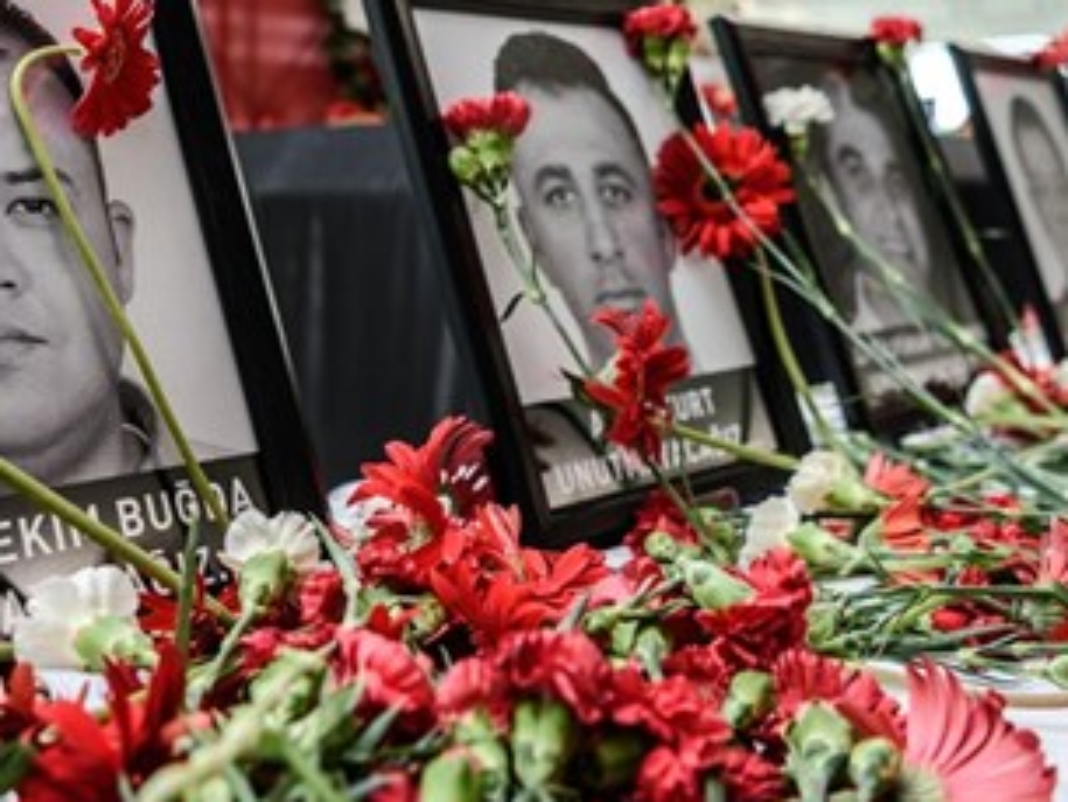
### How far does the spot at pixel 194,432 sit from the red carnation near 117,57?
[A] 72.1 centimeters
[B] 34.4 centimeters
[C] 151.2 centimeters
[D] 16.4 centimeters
D

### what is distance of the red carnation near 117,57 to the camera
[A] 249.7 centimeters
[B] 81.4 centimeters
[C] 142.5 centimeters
B

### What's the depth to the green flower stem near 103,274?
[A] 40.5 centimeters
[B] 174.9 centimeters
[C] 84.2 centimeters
C

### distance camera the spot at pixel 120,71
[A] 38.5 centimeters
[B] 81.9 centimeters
B

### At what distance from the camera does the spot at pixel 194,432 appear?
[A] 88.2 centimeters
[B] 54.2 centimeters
A

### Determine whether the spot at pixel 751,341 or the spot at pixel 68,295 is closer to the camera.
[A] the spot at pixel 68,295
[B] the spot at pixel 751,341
A

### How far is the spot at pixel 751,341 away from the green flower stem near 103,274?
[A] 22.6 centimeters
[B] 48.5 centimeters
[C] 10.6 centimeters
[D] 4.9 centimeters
B

